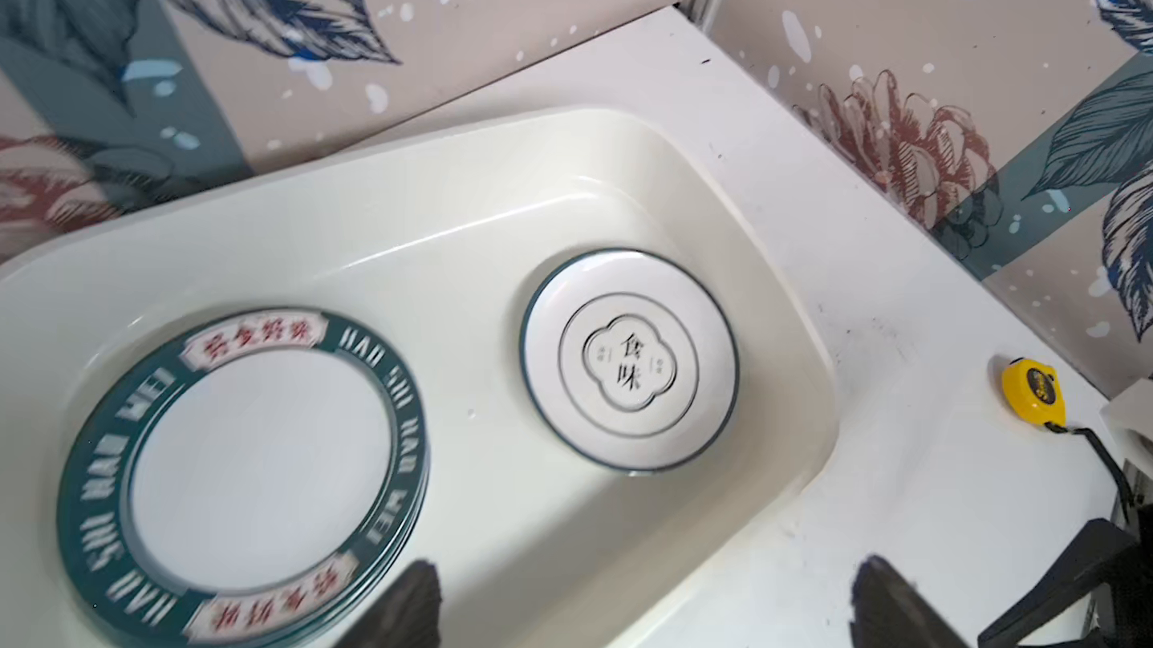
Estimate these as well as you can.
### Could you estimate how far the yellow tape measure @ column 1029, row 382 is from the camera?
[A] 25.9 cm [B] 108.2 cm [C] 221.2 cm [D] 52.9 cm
D

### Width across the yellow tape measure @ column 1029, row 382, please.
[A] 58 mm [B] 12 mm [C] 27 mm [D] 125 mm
A

